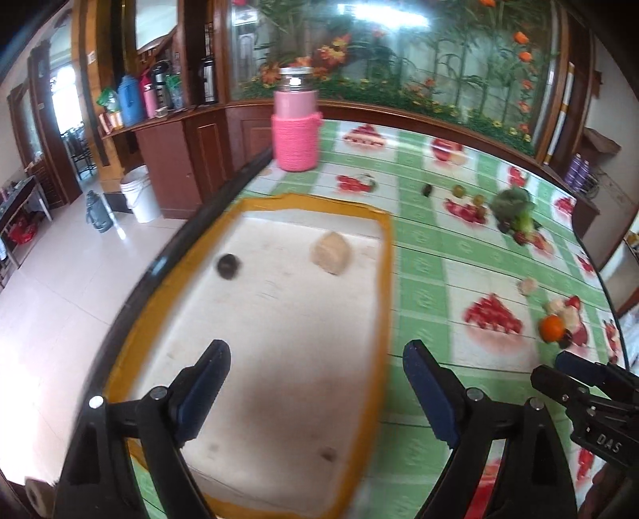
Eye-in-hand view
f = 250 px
Input: Range to the point at x=446, y=150 (millimetres)? A rough figure will do.
Output: 429 millimeters
Input: Range to the point at x=255, y=193 (millimetres)? A rough figure will do.
Output: 348 millimeters
Input: Range to the point at x=142, y=191 (millimetres)? A rough figure will do.
Output: 1320 millimeters
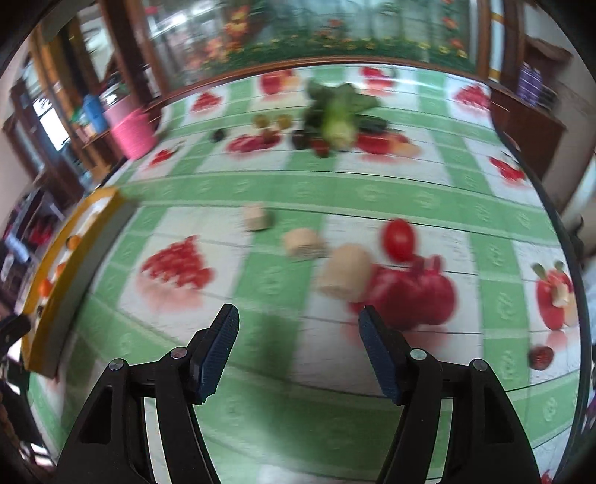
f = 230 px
Input: Range to the point at x=191, y=397 (millimetres)? A rough figure will do.
Output: 59 millimeters
Input: Range to the point at x=176, y=182 (millimetres)? A rough figure will do.
Output: 279 millimeters
Input: Range to the point at x=337, y=282 (millimetres)? A rough figure will do.
Output: 132 millimeters
